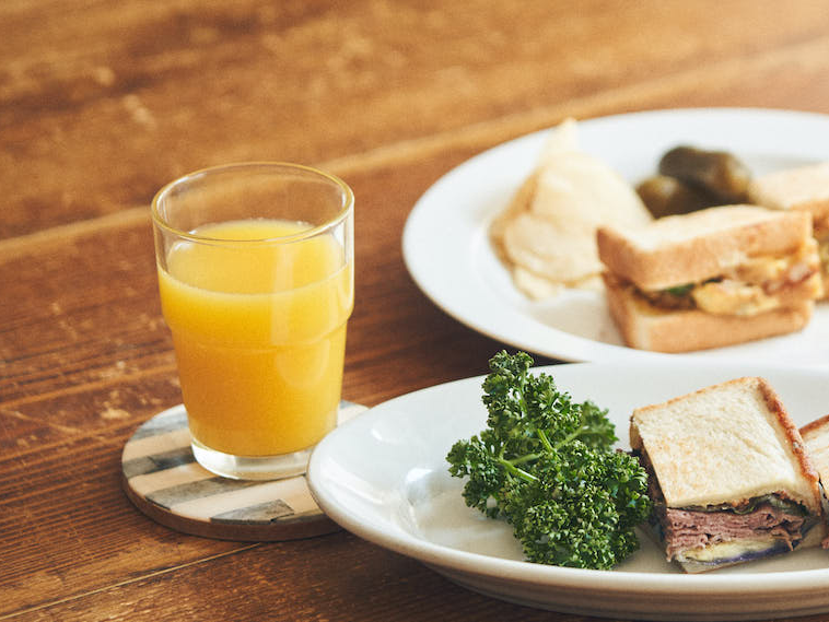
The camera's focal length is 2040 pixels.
Prompt: Does the width of the glass of orange juice at (257, 311) exceed 4 centimetres? Yes or no?
Response: yes

Prompt: depth of the curly parsley garnish at (551, 471)
Use cm.
Response: 61.3 centimetres

Prompt: Could you tell me how long the glass of orange juice at (257, 311) is in the real world in cm?
Response: 10.2 centimetres

